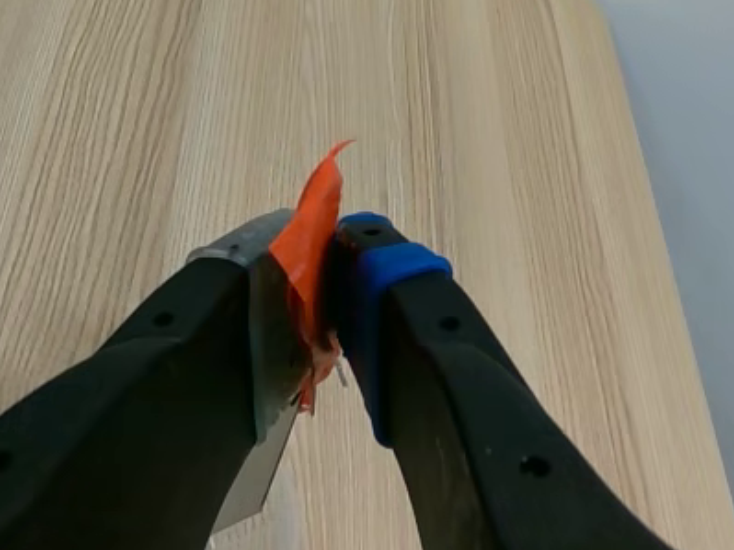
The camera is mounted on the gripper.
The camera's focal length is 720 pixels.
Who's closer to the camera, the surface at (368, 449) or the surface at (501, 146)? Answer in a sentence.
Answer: It's the surface at (368, 449).
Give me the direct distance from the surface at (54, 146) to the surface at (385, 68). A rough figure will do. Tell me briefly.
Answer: About 253 mm, straight-line.
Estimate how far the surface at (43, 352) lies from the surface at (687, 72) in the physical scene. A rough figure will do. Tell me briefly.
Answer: Somewhere around 662 mm.
